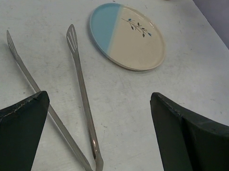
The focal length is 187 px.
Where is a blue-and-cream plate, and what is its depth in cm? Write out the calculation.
Location: (132, 45)
Opposite edges: (92, 13), (161, 62)
Span in pixels = √((161 − 92)² + (62 − 13)²) = 85 px
Physical span ≈ 20.7 cm
Depth = focal length × physical span ÷ span in pixels = 187 × 20.7 ÷ 85 = 45.5 cm
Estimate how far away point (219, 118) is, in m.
0.451
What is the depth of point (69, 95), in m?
0.333
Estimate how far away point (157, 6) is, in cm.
60.3
